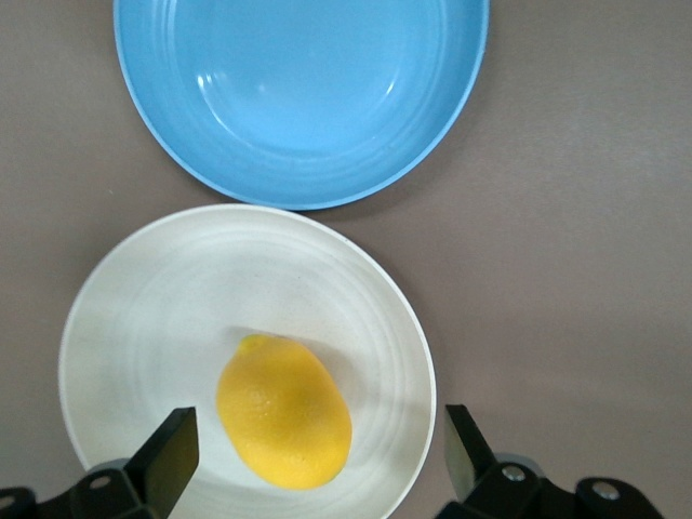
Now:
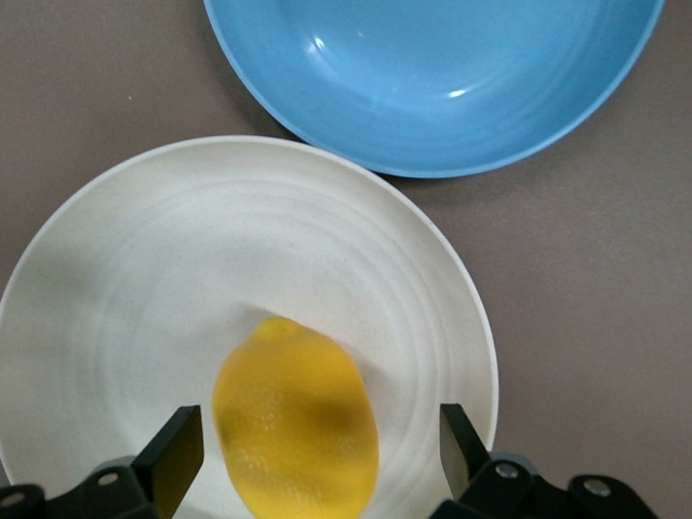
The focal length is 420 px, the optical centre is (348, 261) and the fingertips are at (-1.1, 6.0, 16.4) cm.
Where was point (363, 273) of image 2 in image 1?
[315, 284]
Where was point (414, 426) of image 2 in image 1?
[383, 392]
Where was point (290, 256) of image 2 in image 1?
[257, 284]
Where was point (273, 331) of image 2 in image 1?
[247, 347]
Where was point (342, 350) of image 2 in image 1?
[305, 350]
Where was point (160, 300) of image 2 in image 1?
[171, 337]
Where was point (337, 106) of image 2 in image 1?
[263, 161]
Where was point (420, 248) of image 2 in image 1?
[348, 258]
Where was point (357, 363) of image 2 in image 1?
[323, 356]
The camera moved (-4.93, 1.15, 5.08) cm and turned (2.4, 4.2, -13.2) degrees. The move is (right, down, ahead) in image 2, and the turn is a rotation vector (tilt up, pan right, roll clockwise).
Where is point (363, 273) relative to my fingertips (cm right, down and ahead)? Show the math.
Match in image 1: (315, 284)
Lens distortion: small
With the camera's turn undone = (315, 284) rotated by (-2.4, -4.2, 13.2) degrees = (277, 290)
Parallax in x = 277 - 363 = -86 px
Pixels from centre = 277 - 348 = -71 px
Depth = (focal length * move right - pixels from centre * move ahead) / parallax = (420 * (-4.93) - (-71) * 5.08) / (-86) = (-2070.6 - (-360.68)) / (-86) = -1709.92 / (-86) = 19.9 cm
Right of the camera = (x - centre x) * depth / focal length = (363 - 348) * 19.9 / 420 = 0.7 cm
Down from the camera = (y - centre y) * depth / focal length = (273 - 261) * 19.9 / 420 = 0.6 cm
Offset = (right, down, depth) - fingertips = (0.7, 0.6, 19.9) - (-1.1, 6.0, 16.4) = (1.8, -5.4, 3.5) cm
Would the fingertips close on that exact spot? no
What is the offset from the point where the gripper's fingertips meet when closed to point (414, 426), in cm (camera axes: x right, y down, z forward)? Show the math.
Match in image 1: (383, 392)
Lens distortion: small
With the camera's turn undone = (383, 392) rotated by (-2.4, -4.2, 13.2) degrees = (319, 412)
Parallax in x = 319 - 414 = -95 px
Pixels from centre = 319 - 348 = -29 px
Depth = (focal length * move right - pixels from centre * move ahead) / parallax = (420 * (-4.93) - (-29) * 5.08) / (-95) = (-2070.6 - (-147.32)) / (-95) = -1923.28 / (-95) = 20.2 cm
Right of the camera = (x - centre x) * depth / focal length = (414 - 348) * 20.2 / 420 = 3.2 cm
Down from the camera = (y - centre y) * depth / focal length = (426 - 261) * 20.2 / 420 = 7.9 cm
Offset = (right, down, depth) - fingertips = (3.2, 7.9, 20.2) - (-1.1, 6.0, 16.4) = (4.3, 1.9, 3.8) cm
Would the fingertips close on that exact spot? no
